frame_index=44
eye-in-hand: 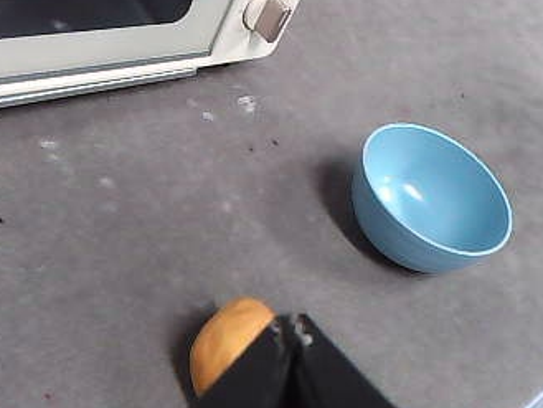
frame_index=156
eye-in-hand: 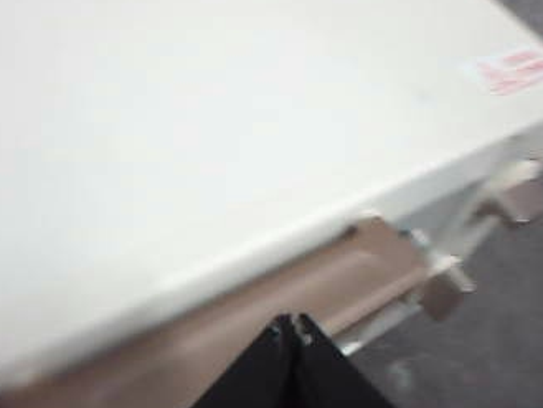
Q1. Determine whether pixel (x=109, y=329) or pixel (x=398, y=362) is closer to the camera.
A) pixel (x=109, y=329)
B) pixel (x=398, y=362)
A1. A

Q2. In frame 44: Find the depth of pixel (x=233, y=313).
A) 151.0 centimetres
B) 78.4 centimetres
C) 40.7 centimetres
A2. C

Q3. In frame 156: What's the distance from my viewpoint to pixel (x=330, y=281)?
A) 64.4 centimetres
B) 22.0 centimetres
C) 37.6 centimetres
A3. B

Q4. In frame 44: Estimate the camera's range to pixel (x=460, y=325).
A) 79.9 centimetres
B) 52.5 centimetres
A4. B

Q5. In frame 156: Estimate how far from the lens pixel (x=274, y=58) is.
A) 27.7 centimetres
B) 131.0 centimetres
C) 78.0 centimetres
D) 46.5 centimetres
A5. A

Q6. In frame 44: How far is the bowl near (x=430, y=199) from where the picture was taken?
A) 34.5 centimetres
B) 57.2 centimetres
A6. B

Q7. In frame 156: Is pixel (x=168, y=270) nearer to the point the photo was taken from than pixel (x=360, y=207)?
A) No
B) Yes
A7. B

